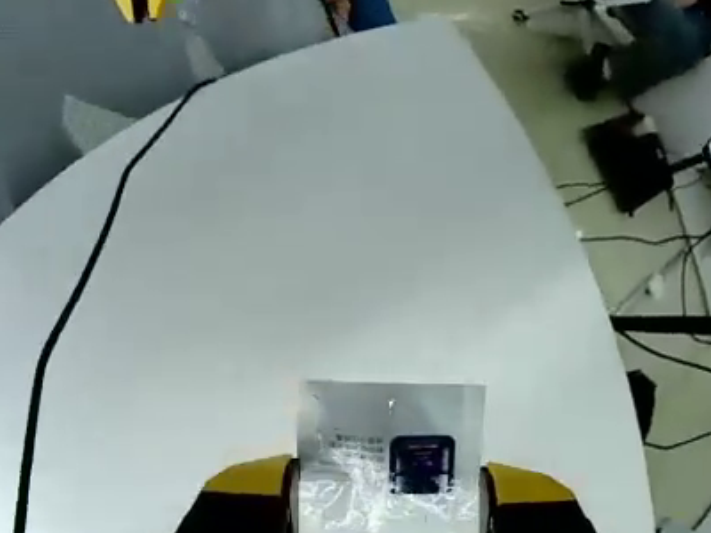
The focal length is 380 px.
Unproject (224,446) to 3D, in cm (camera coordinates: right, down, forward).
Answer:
(-9.5, 12.6, 23.4)

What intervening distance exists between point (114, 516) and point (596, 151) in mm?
1598

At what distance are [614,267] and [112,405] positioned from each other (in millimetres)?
1446

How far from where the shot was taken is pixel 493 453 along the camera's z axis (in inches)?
10.33

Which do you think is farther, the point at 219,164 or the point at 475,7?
the point at 475,7

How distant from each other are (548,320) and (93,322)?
0.359 meters

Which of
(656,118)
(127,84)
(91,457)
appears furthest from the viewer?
(656,118)

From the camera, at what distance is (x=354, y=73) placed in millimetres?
278

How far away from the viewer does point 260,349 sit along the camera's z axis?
24.6cm

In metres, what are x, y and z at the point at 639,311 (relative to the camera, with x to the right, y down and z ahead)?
(1.081, 0.157, 1.138)

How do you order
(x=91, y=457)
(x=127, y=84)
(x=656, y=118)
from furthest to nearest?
(x=656, y=118)
(x=127, y=84)
(x=91, y=457)

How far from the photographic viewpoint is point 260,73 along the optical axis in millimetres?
267

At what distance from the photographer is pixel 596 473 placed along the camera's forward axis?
276 millimetres

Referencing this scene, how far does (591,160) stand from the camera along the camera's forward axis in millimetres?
1158

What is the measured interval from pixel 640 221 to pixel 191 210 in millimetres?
1556

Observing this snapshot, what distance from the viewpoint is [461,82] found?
293mm

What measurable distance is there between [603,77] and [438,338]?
1524mm

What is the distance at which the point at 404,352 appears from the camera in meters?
0.260

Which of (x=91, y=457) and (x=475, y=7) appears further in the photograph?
(x=475, y=7)

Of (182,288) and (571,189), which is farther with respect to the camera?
(571,189)

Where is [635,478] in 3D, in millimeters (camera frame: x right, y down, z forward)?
(311, 235, 284)

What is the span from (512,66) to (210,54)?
50.05 inches

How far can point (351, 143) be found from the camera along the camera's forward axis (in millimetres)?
271
